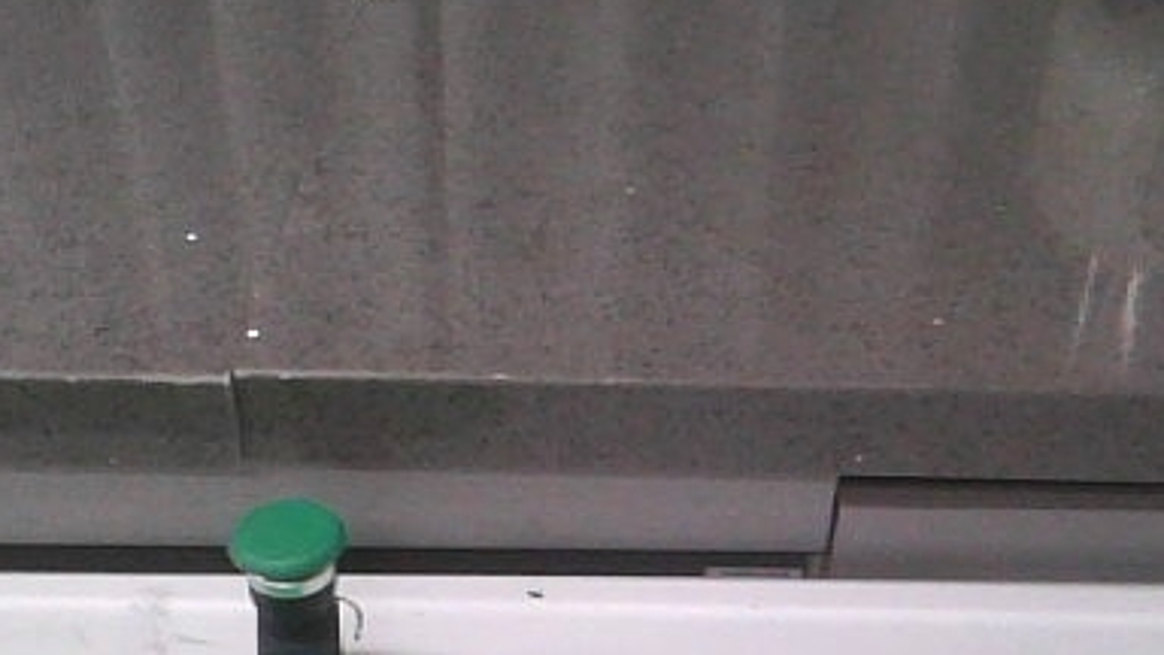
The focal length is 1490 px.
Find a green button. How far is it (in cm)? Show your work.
Position in the image: (286, 538)
Opposite edges: (231, 541), (347, 541)
Span in pixels = 347 - 231 = 116 px
Physical span ~ 3.8 cm
Distance from the camera = focal length * physical span / span in pixels = 1490 * 3.8 / 116 = 48.8 cm
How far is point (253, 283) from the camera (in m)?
0.596
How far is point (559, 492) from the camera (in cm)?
57.5
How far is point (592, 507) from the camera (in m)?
0.580
